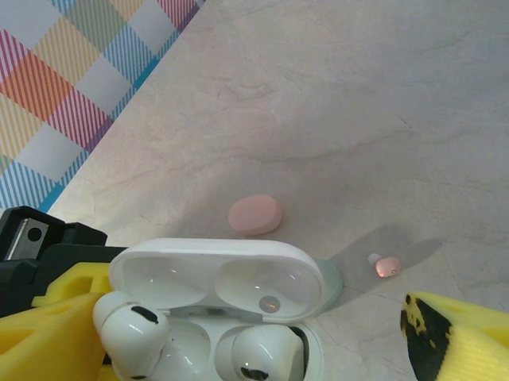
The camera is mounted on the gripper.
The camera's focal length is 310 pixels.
Prompt: Shifting the lid at column 214, row 279 which way, right or left in the camera view, would widen the horizontal gap between it and the loose pink earbud at column 386, row 267?
Response: Left.

Prompt: In a horizontally flipped copy of this photo, which side of the lid at column 214, row 279 would the loose pink earbud at column 386, row 267 be on: left or right?
Response: Left.

Prompt: If a ripple spread out evenly in all directions from the camera, which object would it pass first, the lid at column 214, row 279 or the loose pink earbud at column 386, row 267?
Response: The lid.

